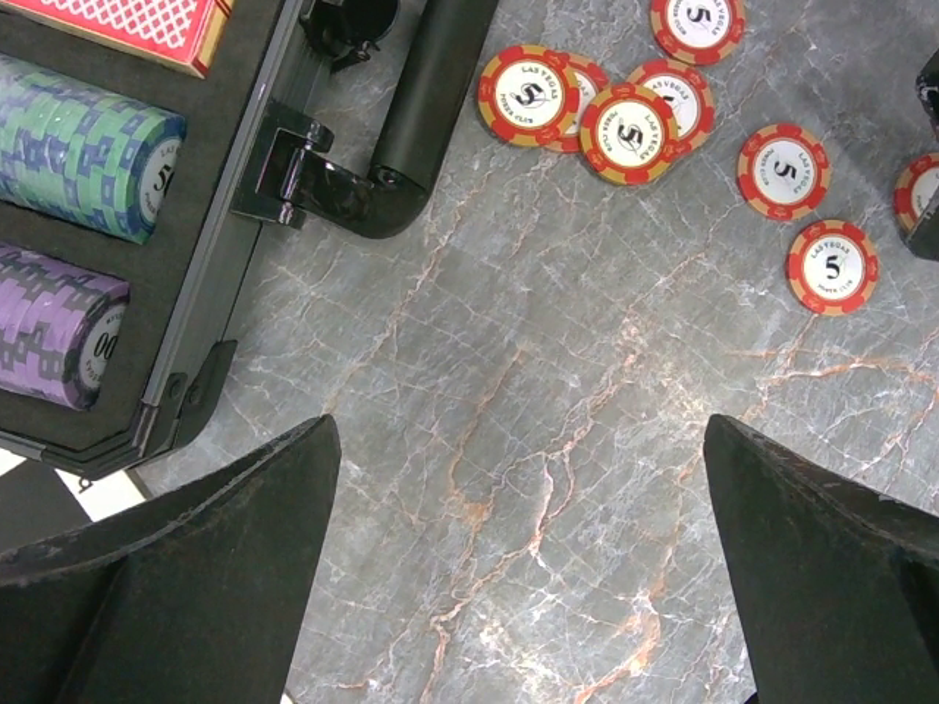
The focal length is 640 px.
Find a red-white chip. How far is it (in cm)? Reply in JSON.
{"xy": [668, 77], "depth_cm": 25.6}
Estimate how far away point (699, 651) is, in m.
0.261
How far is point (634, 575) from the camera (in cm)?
25.9
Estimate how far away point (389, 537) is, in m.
0.249
